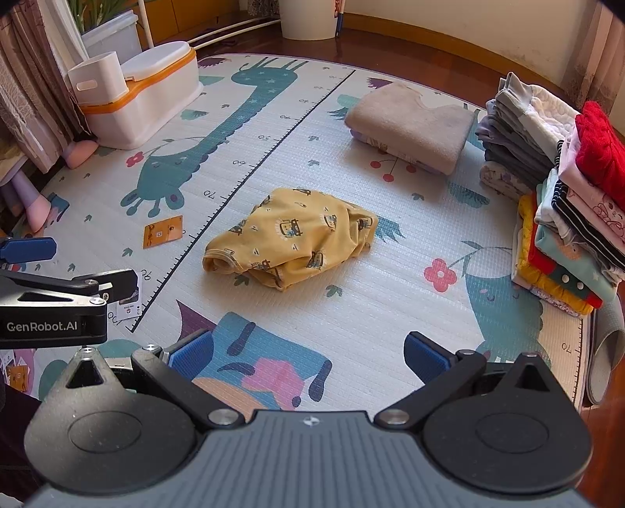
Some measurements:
Q1. Is point (102,85) out past 0.4 m from the camera?
A1. yes

Q2. Which is closest to the camera between point (90,354) and point (388,326)?
A2. Pretty sure it's point (90,354).

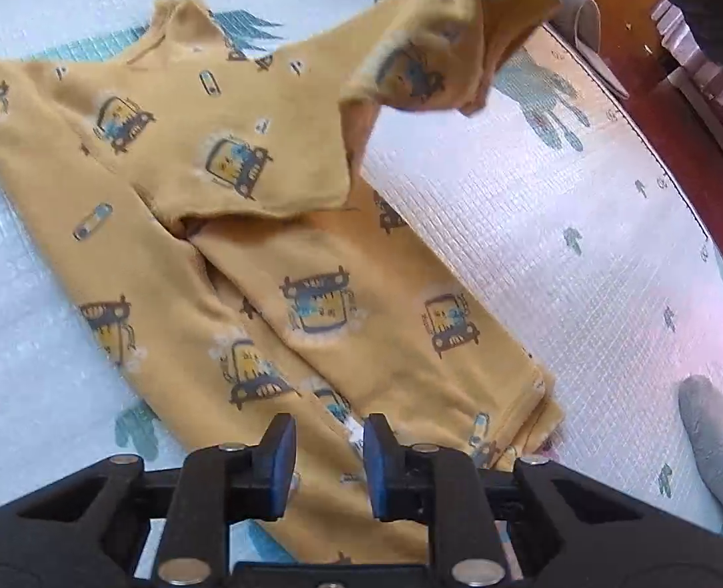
Q3. Is point (178,223) out past 0.4 m from the camera?
A3. no

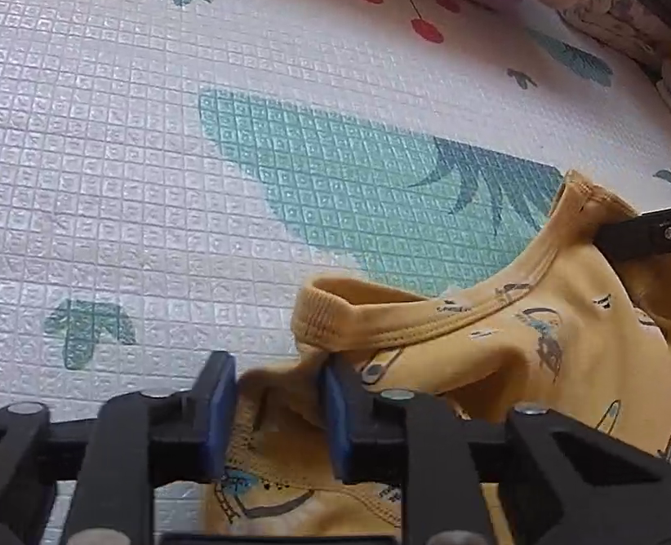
Q4. Is point (419,521) out past 0.16 m from the camera?
A4. no

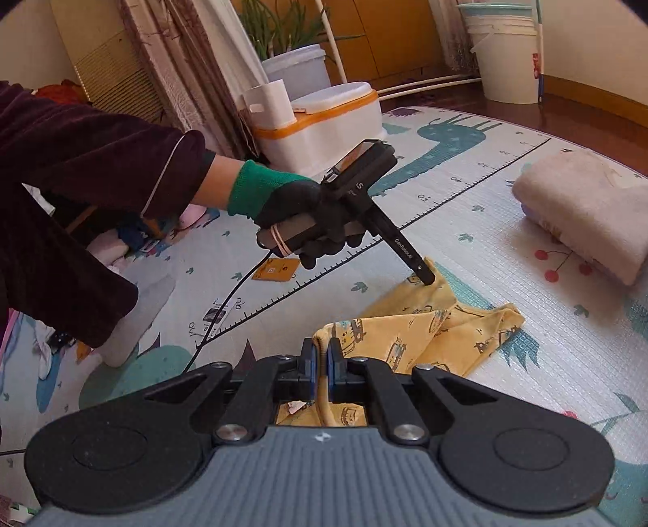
Q5. Is point (180,226) out past 1.9 m from the camera?
A5. no

